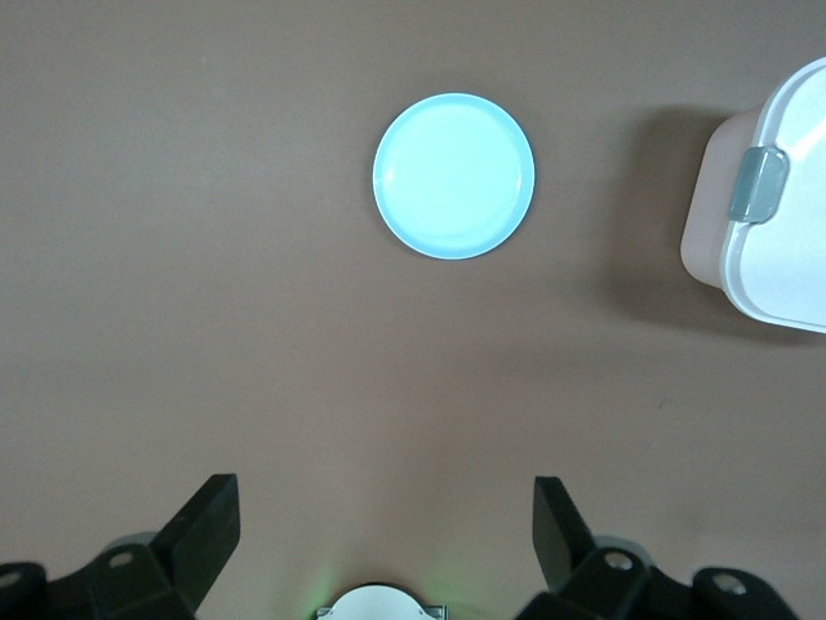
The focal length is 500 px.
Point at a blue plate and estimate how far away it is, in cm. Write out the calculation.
Pixel: (454, 160)
Edge pixels: (453, 93), (453, 258)
Size in pixels = 258 - 93 = 165 px
Physical size ≈ 18.6 cm
Depth = focal length * physical size / size in pixels = 500 * 18.6 / 165 = 56.4 cm
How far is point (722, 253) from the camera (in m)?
0.47
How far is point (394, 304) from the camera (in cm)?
62.5
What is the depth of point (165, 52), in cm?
56.8
